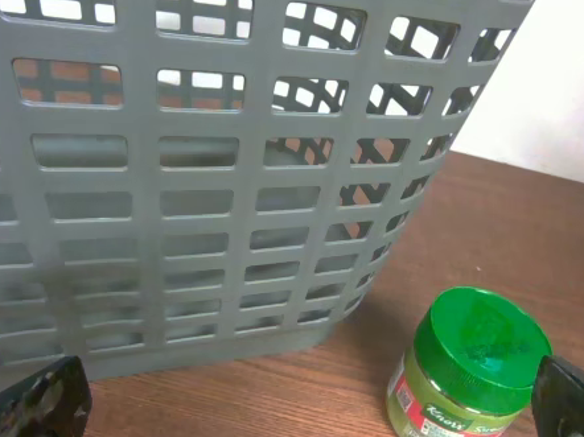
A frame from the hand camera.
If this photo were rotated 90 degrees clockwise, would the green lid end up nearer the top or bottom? bottom
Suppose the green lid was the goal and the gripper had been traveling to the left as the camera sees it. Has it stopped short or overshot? overshot
